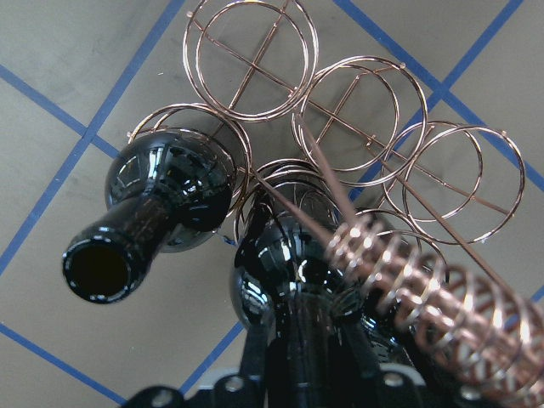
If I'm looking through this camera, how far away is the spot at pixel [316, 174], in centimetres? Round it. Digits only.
37
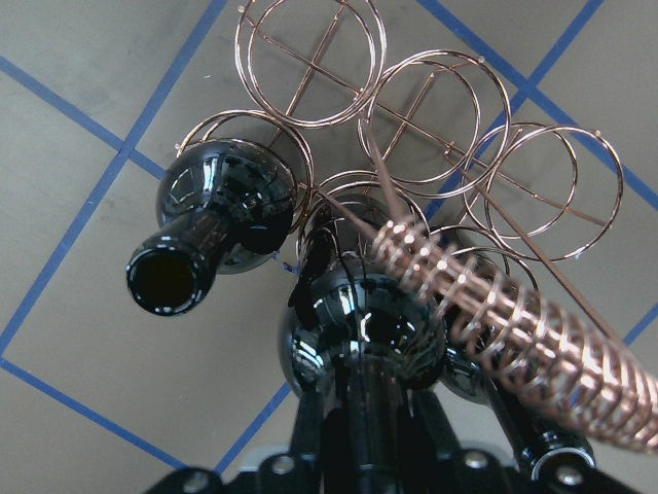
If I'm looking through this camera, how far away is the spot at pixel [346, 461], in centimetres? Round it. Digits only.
12
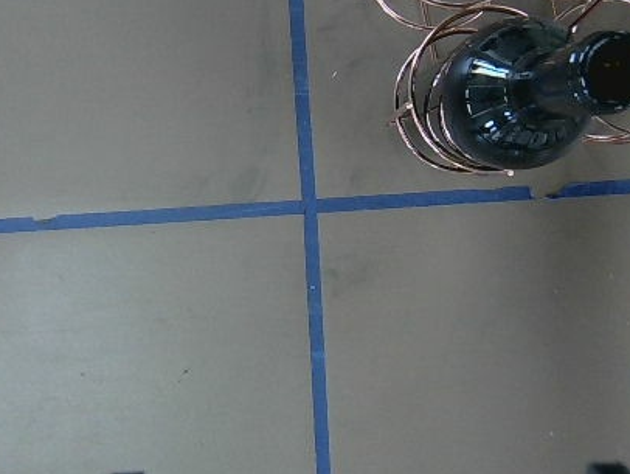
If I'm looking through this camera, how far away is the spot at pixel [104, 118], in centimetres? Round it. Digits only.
49
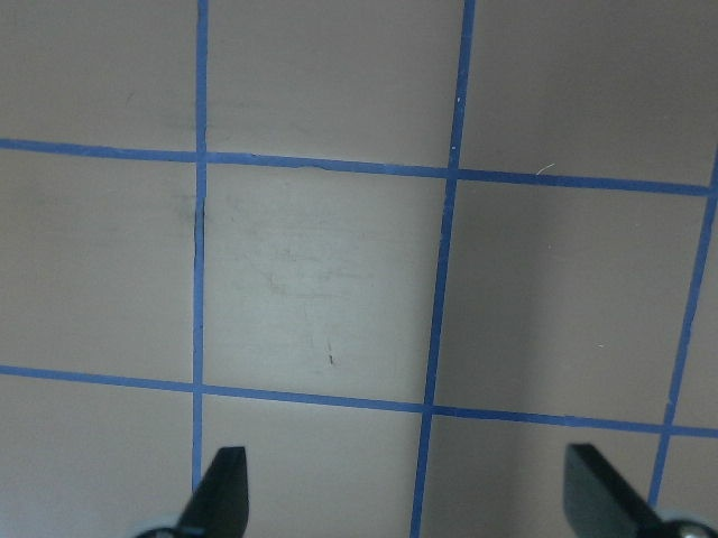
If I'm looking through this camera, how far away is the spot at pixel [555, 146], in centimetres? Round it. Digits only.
48
